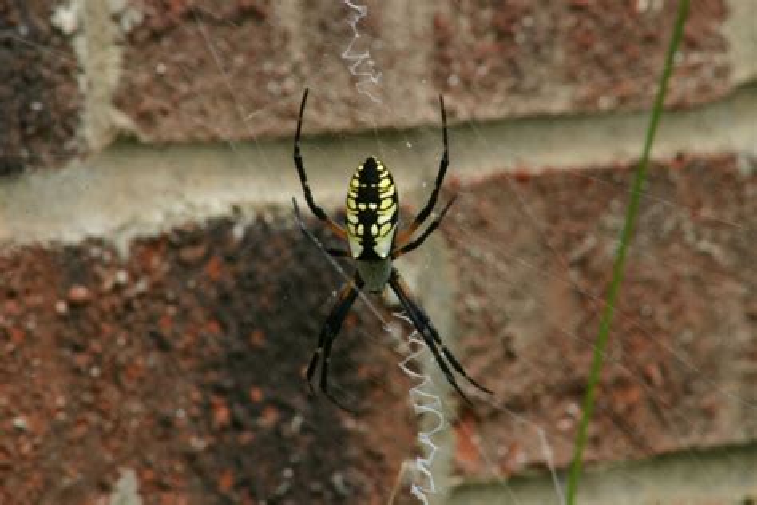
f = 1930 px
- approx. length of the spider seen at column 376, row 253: 0.060 m
